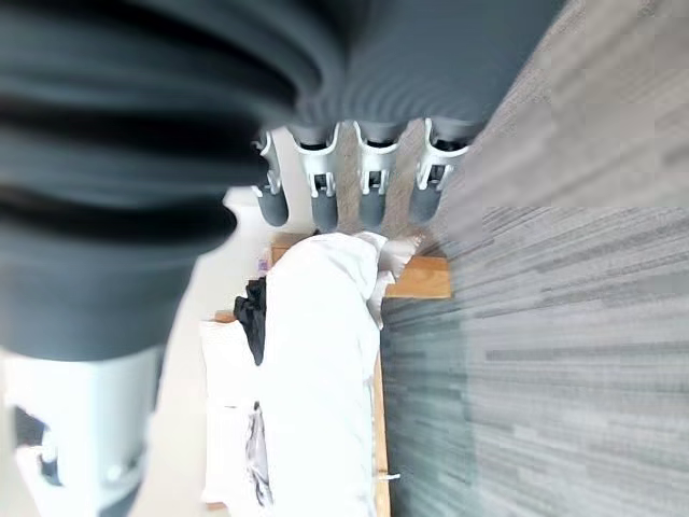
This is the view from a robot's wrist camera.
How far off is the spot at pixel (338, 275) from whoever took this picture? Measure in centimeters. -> Approx. 98.7 centimeters
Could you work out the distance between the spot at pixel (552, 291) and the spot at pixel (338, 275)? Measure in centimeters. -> Approx. 54.7 centimeters
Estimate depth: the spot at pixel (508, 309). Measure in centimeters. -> Approx. 97.5 centimeters
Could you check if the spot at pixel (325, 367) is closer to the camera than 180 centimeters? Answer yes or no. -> Yes
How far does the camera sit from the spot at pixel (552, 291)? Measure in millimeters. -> Approx. 849 millimeters
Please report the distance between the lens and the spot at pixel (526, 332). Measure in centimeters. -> Approx. 91.8 centimeters
